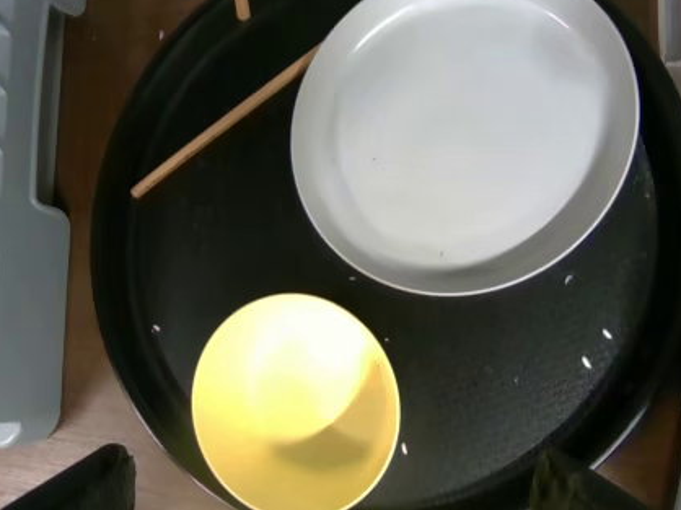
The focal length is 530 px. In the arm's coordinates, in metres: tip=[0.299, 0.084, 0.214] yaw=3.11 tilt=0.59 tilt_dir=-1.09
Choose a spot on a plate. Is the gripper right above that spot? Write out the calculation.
Plate: at (466, 127)
Going straight down, the gripper lands at: (448, 371)
Error right in the image ≈ 0.012 m
Error up in the image ≈ 0.139 m
Image right, in the arm's axes = (cos(yaw), sin(yaw)) = (cos(3.11), sin(3.11)) = (-1.000, 0.032)
Image up, in the arm's axes = (-sin(yaw), cos(yaw)) = (-0.032, -1.000)
Move = error right × image right + error up × image up = 0.012 × (-1.000, 0.032) + 0.139 × (-0.032, -1.000) = (-0.016, -0.139) m
New position = tip + move = (0.299, 0.084) + (-0.016, -0.139) = (0.283, -0.055) m
Distance to move = √((-0.016)² + (-0.139)²) = 0.140 m
Lined up (within 0.02 m)? 0.140 ≥ 0.02, so no
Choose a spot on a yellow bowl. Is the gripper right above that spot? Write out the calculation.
Yellow bowl: at (295, 393)
Going straight down, the gripper lands at: (448, 371)
Error right in the image ≈ -0.091 m
Error up in the image ≈ -0.016 m
Image right, in the arm's axes = (cos(yaw), sin(yaw)) = (cos(3.11), sin(3.11)) = (-1.000, 0.032)
Image up, in the arm's axes = (-sin(yaw), cos(yaw)) = (-0.032, -1.000)
Move = error right × image right + error up × image up = -0.091 × (-1.000, 0.032) + (-0.016) × (-0.032, -1.000) = (0.092, 0.013) m
New position = tip + move = (0.299, 0.084) + (0.092, 0.013) = (0.391, 0.097) m
Distance to move = √(0.092² + 0.013²) = 0.093 m
Lined up (within 0.02 m)? 0.093 ≥ 0.02, so no
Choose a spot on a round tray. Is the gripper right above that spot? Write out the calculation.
Round tray: at (212, 246)
Going straight down, the gripper lands at: (448, 371)
Error right in the image ≈ -0.156 m
Error up in the image ≈ 0.077 m
Image right, in the arm's axes = (cos(yaw), sin(yaw)) = (cos(3.11), sin(3.11)) = (-1.000, 0.032)
Image up, in the arm's axes = (-sin(yaw), cos(yaw)) = (-0.032, -1.000)
Move = error right × image right + error up × image up = -0.156 × (-1.000, 0.032) + 0.077 × (-0.032, -1.000) = (0.154, -0.082) m
New position = tip + move = (0.299, 0.084) + (0.154, -0.082) = (0.453, 0.002) m
Distance to move = √(0.154² + (-0.082)²) = 0.174 m
Lined up (within 0.02 m)? 0.174 ≥ 0.02, so no
